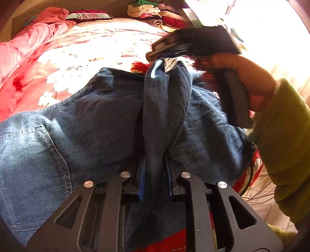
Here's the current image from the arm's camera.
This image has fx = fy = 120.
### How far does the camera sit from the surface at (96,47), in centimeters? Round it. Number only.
26

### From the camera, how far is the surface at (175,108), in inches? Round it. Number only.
5

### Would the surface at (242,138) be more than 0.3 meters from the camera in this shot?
no

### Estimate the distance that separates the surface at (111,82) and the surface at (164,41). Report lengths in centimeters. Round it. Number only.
9

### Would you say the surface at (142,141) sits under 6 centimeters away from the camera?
no

